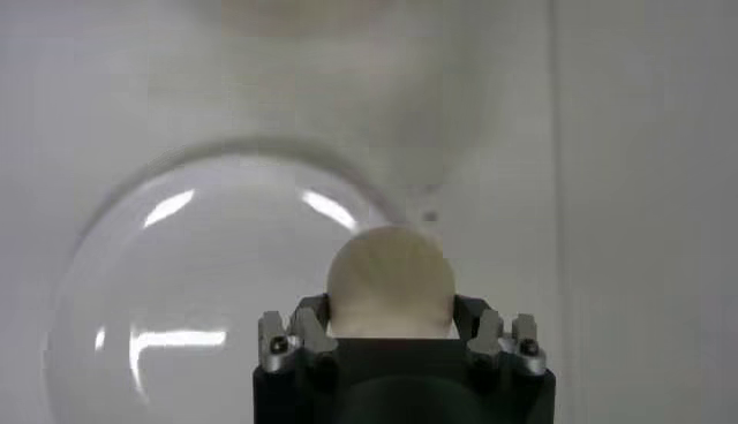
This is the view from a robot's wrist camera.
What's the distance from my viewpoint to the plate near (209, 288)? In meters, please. 0.335 meters.
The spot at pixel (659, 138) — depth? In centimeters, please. 42.5 centimeters.
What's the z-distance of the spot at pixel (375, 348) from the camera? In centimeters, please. 15.9 centimeters.
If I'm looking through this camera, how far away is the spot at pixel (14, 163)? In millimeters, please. 315 millimeters.
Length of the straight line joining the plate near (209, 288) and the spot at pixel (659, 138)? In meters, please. 0.503 meters.
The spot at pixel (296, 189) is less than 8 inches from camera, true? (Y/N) N.
